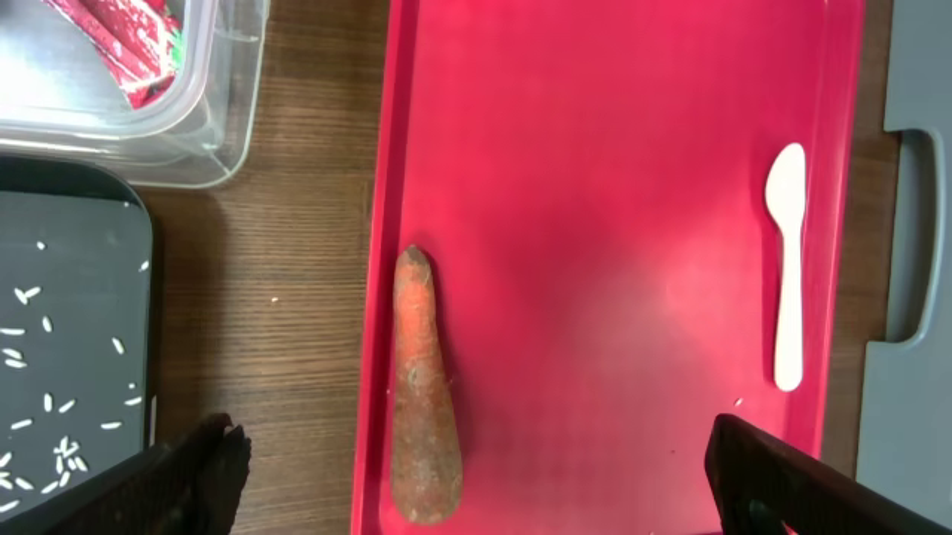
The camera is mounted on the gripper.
the carrot at <424, 443> distance from viewpoint: 216 mm
in-plane offset from the gripper axis to the red tray at <589, 124>: 64 mm to the right, 27 mm up
TCP correction for the carrot at <424, 443>: 22 mm to the left, 93 mm down
fingers to the red tray at <589, 124> forward along the gripper's pointing direction: 206 mm
the white spoon at <789, 173> sideways distance from gripper: 197 mm to the right
